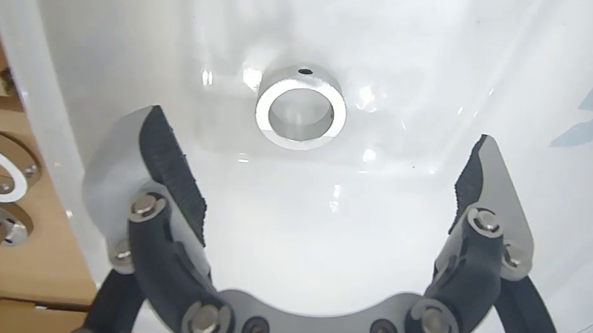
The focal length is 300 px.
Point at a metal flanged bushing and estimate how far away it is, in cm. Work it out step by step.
Pixel: (299, 104)
Opposite edges: (256, 121), (341, 95)
Size in the image = √((341 − 256)² + (121 − 95)²) = 89 px
True size ≈ 5.0 cm
Distance = focal length × true size ÷ size in the image = 300 × 5.0 ÷ 89 = 16.9 cm
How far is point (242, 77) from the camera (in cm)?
16.7
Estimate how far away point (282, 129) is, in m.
0.175
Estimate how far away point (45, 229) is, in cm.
22.2
